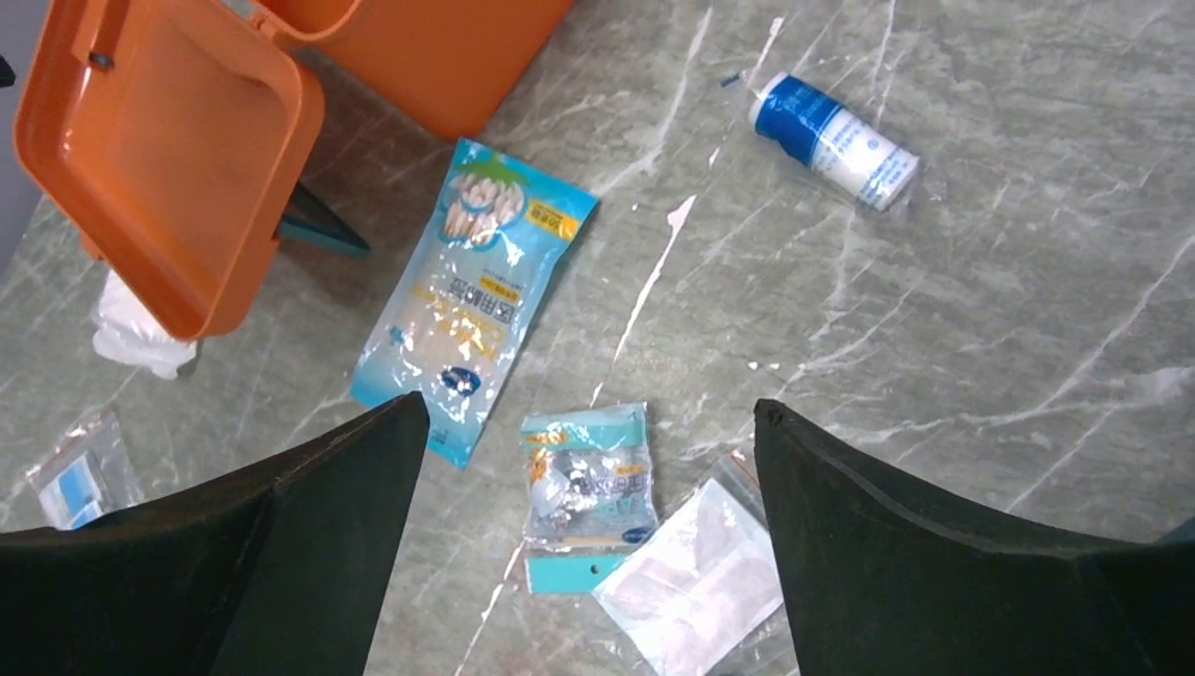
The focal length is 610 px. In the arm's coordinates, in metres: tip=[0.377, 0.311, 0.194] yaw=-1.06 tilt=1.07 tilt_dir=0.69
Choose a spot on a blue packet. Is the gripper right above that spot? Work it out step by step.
Blue packet: at (508, 217)
Where the gripper would land: (707, 429)
Error right in the image ≈ -0.107 m
Error up in the image ≈ 0.121 m
Image right, in the arm's axes = (cos(yaw), sin(yaw)) = (cos(-1.06), sin(-1.06)) = (0.489, -0.872)
Image up, in the arm's axes = (-sin(yaw), cos(yaw)) = (0.872, 0.489)
Move = error right × image right + error up × image up = -0.107 × (0.489, -0.872) + 0.121 × (0.872, 0.489) = (0.053, 0.152) m
Target = tip + move = (0.377, 0.311) + (0.053, 0.152) = (0.430, 0.463) m
Distance to move = √(0.053² + 0.152²) = 0.161 m
Lined up (within 0.02 m)? 0.161 ≥ 0.02, so no
